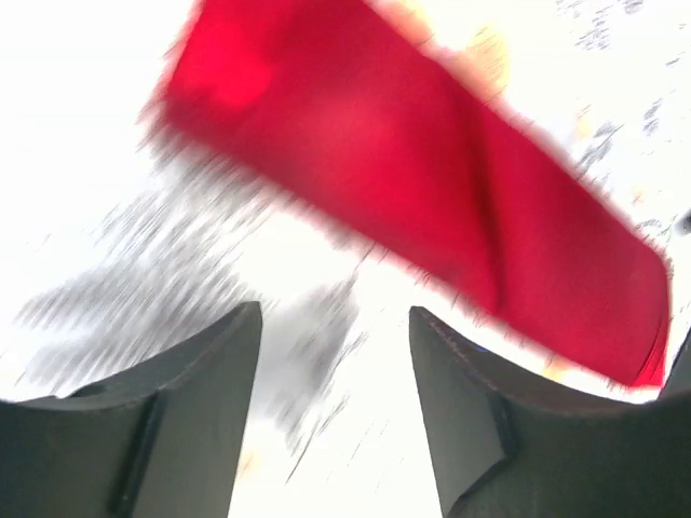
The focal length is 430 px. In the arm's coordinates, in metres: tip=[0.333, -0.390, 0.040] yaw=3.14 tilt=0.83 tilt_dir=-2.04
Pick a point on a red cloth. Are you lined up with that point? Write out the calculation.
Red cloth: pixel (306, 91)
Where the gripper would land if lowered vertically: (316, 304)
Offset right in the image ≈ -0.010 m
Offset up in the image ≈ 0.074 m
Image right, in the arm's axes = (cos(yaw), sin(yaw)) = (cos(3.14), sin(3.14)) = (-1.000, 0.002)
Image up, in the arm's axes = (-sin(yaw), cos(yaw)) = (-0.002, -1.000)
Move = offset right * image right + offset up * image up = -0.010 * (-1.000, 0.002) + 0.074 * (-0.002, -1.000) = (0.010, -0.074) m
Target = tip + move = (0.333, -0.390) + (0.010, -0.074) = (0.343, -0.464) m
Length of the move = sqrt(0.010^2 + (-0.074)^2) = 0.075 m
Lined up (within 0.02 m)? 0.075 >= 0.02, so no
